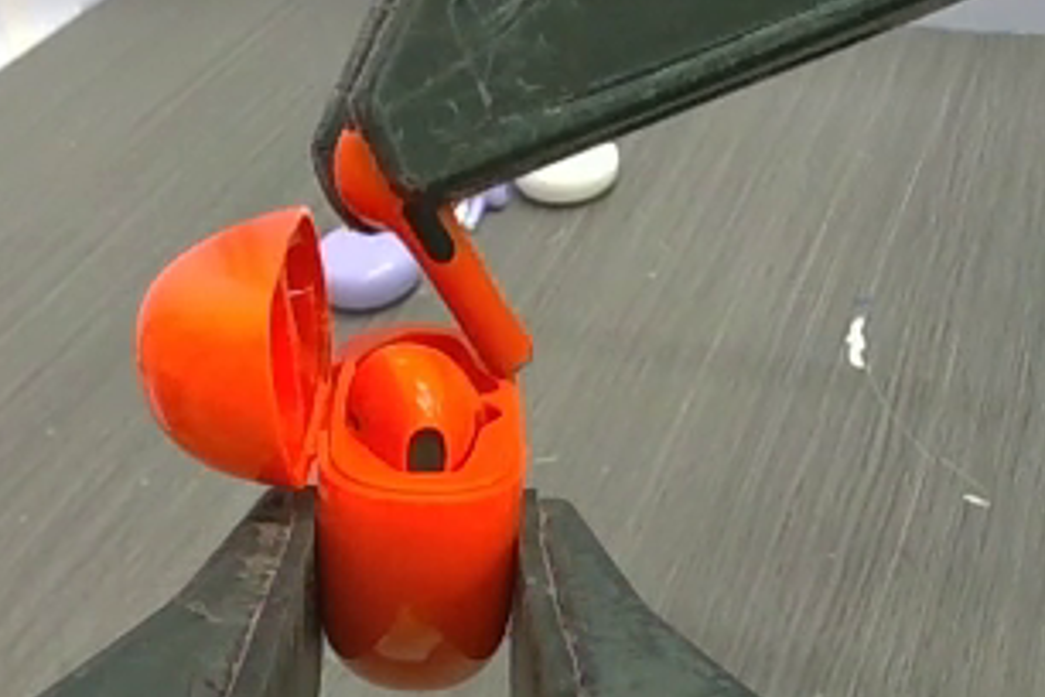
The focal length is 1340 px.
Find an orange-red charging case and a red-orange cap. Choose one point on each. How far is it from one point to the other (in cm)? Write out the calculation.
Orange-red charging case: at (404, 432), depth ≈ 12.7 cm
Red-orange cap: at (237, 319), depth ≈ 12.5 cm
Offset across the image ≈ 1.9 cm
Depth offset = 12.7 - 12.5 = 0.2 cm
Distance = sqrt(offset across the image^2 + depth offset^2) = sqrt(1.9^2 + 0.2^2) = 1.9 cm
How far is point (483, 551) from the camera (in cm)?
12.8
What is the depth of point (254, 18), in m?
0.852
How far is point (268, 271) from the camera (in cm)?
12.7
